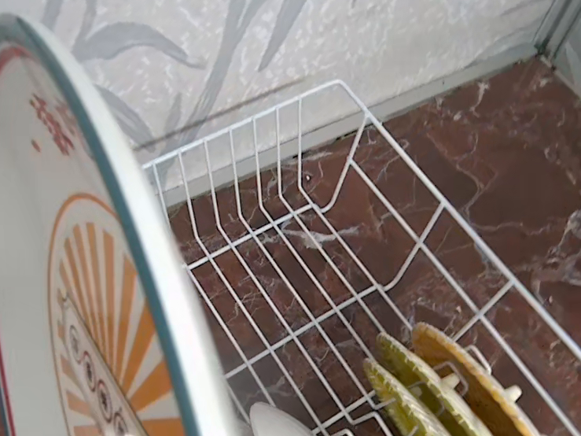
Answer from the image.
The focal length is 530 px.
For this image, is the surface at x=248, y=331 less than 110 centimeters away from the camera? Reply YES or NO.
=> YES
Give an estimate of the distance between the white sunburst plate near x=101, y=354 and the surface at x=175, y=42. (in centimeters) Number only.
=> 41.3
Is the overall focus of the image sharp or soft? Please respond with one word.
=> Soft
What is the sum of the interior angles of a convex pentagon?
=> 540 degrees
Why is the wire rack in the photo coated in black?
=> The wire rack is white, not black.
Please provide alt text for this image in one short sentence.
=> A white wire dish rack stands on a dark reddish-brown marbled surface, with a decorated dish in the foreground.
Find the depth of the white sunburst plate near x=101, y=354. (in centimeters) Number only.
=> 14.1
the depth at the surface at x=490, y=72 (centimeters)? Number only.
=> 78.9
